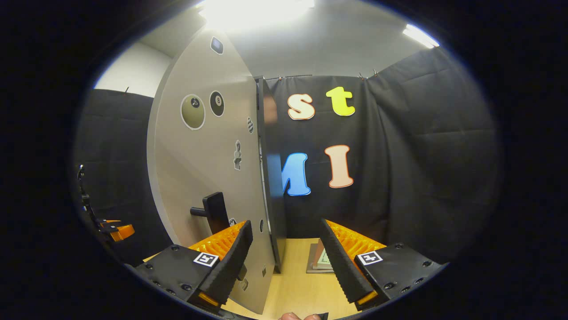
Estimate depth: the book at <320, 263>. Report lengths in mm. It's roughly 454 mm from the lens.
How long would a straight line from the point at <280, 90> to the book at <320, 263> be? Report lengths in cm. Roughly 119.0 cm.
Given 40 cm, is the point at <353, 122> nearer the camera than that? No
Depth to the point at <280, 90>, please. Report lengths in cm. I'd say 91.1 cm.
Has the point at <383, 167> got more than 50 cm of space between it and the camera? Yes
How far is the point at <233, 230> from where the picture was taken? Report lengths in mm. Depth: 120 mm.
